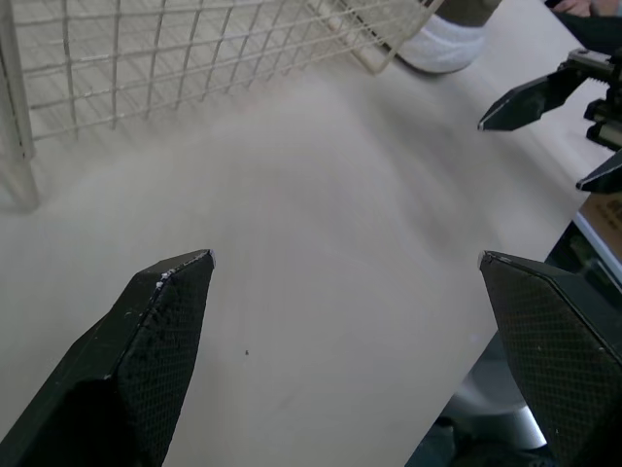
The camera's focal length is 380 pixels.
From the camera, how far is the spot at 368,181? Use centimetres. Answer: 22.1 centimetres
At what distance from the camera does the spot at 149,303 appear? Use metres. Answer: 0.067 metres
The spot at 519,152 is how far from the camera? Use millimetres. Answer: 325 millimetres
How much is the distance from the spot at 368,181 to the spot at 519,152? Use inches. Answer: 7.1 inches
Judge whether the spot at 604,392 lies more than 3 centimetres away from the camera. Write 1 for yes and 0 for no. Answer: 1
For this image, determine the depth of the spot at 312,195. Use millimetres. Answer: 197 millimetres
